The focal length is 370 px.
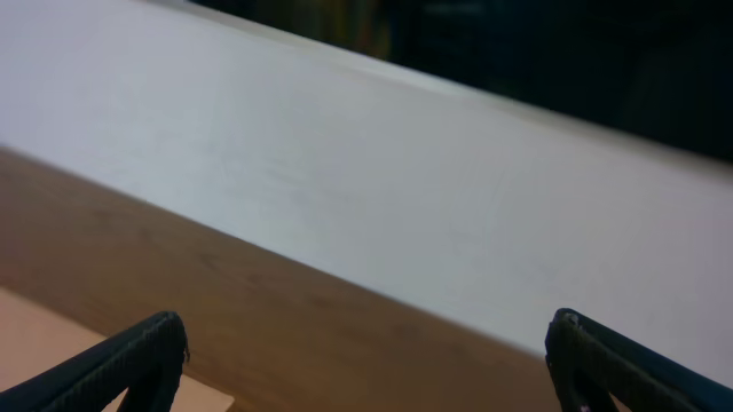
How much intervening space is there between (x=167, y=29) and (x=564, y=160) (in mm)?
698

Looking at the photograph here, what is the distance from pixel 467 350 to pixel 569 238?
0.24 m

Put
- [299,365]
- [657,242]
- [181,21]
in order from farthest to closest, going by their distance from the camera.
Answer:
[181,21] → [657,242] → [299,365]

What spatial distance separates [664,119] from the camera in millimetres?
549

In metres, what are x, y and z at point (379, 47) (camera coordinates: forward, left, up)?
(0.612, -0.027, 0.259)

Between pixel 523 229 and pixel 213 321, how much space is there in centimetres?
47.1

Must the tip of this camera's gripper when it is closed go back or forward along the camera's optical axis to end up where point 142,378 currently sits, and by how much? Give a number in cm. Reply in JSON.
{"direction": "back", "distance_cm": 1.7}

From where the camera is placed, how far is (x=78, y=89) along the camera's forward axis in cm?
70.3

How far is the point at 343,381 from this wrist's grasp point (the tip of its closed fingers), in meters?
0.38

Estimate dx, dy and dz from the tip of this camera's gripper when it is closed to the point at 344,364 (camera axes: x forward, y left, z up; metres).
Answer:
(0.368, 0.023, -0.165)

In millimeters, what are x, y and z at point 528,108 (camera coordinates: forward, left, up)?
(565, -253, 147)

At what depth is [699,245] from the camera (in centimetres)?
54.8

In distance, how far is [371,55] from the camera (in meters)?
0.62

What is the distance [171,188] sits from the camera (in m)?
0.70

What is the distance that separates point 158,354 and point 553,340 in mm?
93

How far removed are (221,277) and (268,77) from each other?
336 millimetres

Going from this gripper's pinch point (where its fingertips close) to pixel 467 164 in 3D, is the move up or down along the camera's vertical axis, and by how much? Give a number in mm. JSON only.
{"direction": "up", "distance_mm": 98}

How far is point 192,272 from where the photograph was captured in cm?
53.5

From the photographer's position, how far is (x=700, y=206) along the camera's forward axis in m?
0.54

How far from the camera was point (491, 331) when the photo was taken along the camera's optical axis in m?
0.63

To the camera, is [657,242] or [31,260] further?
[657,242]

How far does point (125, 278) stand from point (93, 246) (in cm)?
8.8

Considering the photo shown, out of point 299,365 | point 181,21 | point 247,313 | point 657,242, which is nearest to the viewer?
point 299,365

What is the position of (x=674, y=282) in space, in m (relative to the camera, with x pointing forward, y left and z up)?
(0.563, -0.475, -0.119)

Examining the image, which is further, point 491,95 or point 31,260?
point 491,95

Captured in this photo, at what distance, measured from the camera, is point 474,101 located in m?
0.57

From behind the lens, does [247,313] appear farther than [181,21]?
No
